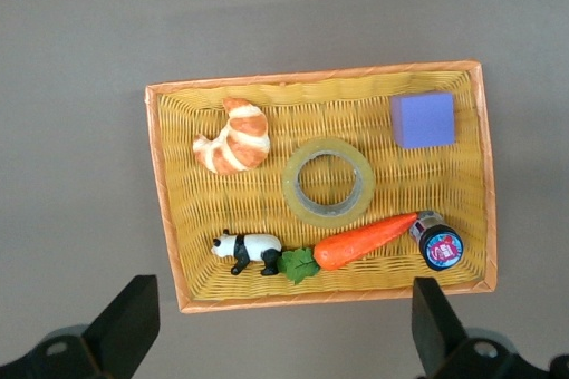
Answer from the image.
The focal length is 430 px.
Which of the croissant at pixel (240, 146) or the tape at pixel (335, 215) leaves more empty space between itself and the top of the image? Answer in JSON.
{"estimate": "the tape"}
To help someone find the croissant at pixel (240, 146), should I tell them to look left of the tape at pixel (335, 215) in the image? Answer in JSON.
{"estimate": "yes"}
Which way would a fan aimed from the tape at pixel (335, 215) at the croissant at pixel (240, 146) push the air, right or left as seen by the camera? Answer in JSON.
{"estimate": "left"}
